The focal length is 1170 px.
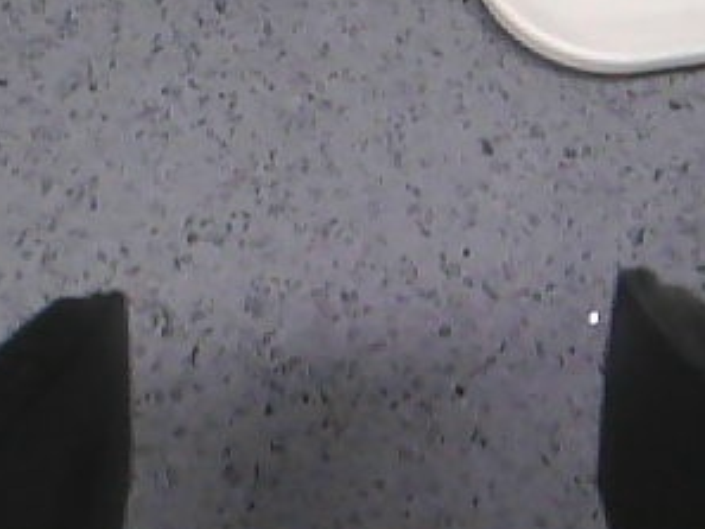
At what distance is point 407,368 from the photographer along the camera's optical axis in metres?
0.256

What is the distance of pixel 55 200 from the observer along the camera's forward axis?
261 mm

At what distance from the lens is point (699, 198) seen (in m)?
0.277

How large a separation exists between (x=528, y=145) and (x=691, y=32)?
5.4cm

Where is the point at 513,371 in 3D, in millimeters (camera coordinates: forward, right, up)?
(258, 35, -23)

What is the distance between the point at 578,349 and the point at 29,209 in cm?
12.4

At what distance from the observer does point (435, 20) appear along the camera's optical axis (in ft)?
0.942

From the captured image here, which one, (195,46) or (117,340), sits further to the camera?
(195,46)

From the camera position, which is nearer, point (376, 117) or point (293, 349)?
point (293, 349)

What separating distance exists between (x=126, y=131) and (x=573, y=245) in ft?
0.347

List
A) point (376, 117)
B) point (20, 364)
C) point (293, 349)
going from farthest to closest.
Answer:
point (376, 117)
point (293, 349)
point (20, 364)

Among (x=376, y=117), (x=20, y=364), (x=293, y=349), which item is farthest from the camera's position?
(x=376, y=117)

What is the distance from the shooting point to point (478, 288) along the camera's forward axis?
0.866 feet

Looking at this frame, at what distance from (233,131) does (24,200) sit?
0.049 meters

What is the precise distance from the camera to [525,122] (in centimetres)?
28.0

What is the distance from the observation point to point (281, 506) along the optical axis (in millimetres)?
244

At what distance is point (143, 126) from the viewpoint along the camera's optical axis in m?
0.269

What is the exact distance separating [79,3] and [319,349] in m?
0.103

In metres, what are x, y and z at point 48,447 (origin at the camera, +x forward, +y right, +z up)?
(0.093, -0.023, -0.014)

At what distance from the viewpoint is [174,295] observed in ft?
0.841

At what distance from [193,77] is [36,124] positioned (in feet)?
0.122

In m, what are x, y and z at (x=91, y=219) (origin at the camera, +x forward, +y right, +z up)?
(0.260, -0.058, 0.010)

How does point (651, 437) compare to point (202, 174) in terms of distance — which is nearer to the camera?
point (651, 437)
